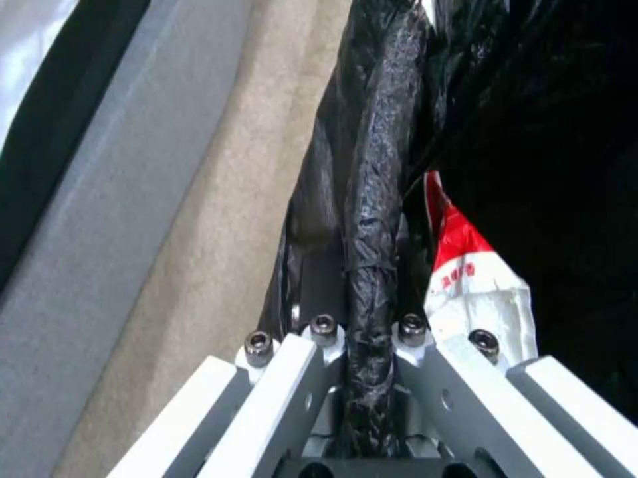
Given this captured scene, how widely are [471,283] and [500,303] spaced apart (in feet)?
0.065

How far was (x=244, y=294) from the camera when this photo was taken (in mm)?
481

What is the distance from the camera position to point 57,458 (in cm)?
41.9

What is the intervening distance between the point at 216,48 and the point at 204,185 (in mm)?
175

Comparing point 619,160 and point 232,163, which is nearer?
point 619,160

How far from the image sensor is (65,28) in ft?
0.980

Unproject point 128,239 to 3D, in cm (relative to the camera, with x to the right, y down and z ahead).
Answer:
(-26.5, -0.3, 44.5)

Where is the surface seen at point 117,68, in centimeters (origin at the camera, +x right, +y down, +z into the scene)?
(-24.6, -15.8, 39.0)

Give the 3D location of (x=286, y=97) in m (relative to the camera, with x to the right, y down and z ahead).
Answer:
(-0.065, -0.203, 0.607)

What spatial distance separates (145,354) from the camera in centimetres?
46.6

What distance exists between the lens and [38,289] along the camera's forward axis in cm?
33.5

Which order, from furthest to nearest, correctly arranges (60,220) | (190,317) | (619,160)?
(190,317)
(60,220)
(619,160)

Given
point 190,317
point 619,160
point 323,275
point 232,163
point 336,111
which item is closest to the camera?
point 323,275

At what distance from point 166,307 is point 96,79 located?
0.247 m

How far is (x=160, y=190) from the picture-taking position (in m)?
0.484

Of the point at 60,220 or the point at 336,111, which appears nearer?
the point at 336,111

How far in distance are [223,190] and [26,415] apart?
32.6 centimetres

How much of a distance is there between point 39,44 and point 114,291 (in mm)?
258

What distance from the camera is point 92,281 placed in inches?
15.88

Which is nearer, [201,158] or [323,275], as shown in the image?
[323,275]

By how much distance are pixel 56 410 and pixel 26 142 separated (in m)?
0.258

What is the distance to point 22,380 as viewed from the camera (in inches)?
13.57

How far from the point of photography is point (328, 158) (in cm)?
13.0
